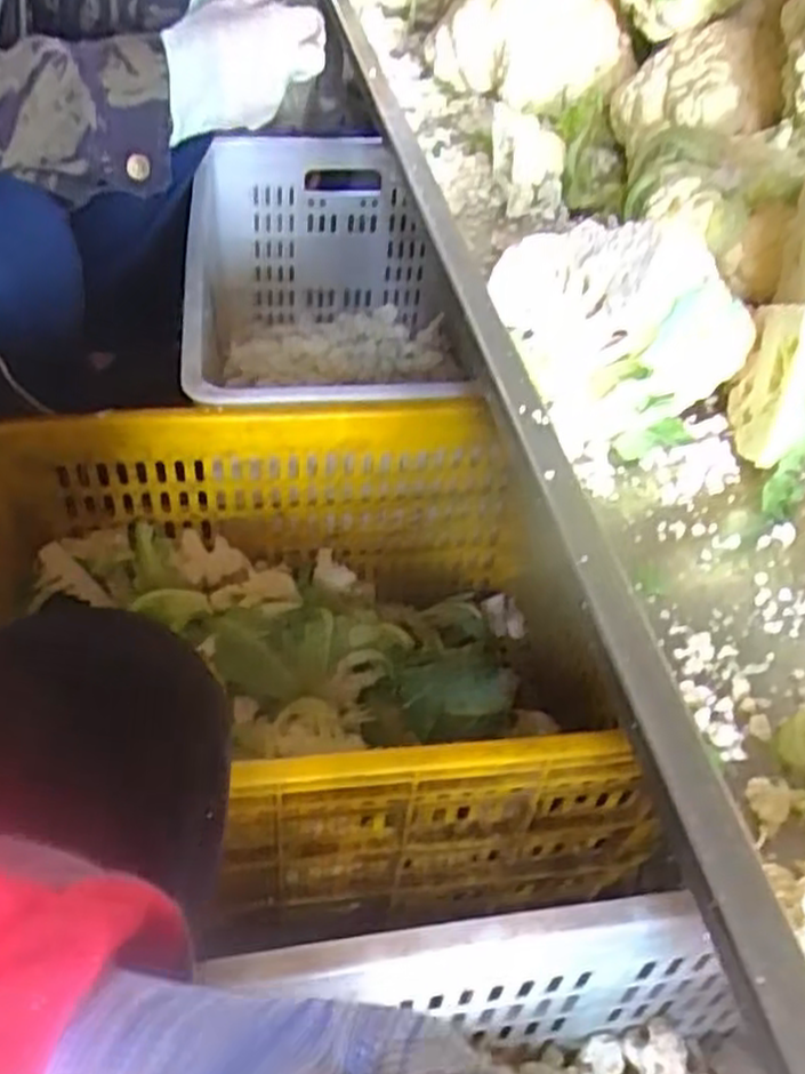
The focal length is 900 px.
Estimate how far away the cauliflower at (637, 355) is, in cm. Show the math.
Edges: (525, 237), (643, 456)
True size: about 14.3 cm
Size in the image = sqrt((643 - 525)^2 + (456 - 237)^2) = 249 px
Distance from the camera = focal length * true size / size in the image = 900 * 14.3 / 249 = 51.7 cm
